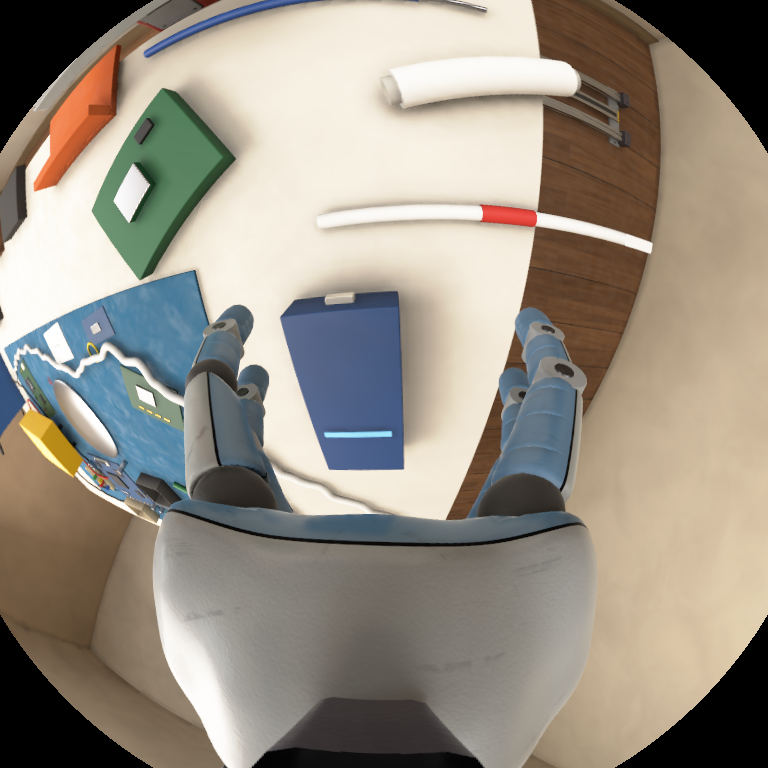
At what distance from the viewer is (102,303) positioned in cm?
26.5

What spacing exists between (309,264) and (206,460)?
0.27m

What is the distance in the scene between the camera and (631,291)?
0.92m

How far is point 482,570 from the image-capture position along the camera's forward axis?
2.7 centimetres

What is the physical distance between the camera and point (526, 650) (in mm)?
18

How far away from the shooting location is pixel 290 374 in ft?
1.17

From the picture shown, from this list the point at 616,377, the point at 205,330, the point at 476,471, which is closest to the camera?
the point at 205,330

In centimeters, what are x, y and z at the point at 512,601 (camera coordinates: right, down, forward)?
(1.6, 2.7, 2.3)

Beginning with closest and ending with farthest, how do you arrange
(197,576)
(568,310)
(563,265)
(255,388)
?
(197,576)
(255,388)
(563,265)
(568,310)

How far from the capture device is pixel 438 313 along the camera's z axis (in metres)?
0.30

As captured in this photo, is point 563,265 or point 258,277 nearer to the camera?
point 258,277

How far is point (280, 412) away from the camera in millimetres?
403

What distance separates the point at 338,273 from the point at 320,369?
4.21 inches

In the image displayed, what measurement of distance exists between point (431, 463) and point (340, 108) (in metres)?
0.53

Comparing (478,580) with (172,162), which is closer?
(478,580)

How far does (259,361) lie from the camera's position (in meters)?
0.34

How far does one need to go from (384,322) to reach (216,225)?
228mm

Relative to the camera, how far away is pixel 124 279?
0.826ft

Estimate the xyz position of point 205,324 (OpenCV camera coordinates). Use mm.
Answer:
(-240, -80, 302)

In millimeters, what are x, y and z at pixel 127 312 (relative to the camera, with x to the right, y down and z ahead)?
(-409, -114, 281)

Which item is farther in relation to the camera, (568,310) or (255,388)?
(568,310)

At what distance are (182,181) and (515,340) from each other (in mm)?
1283

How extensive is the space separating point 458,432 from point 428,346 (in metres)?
0.17
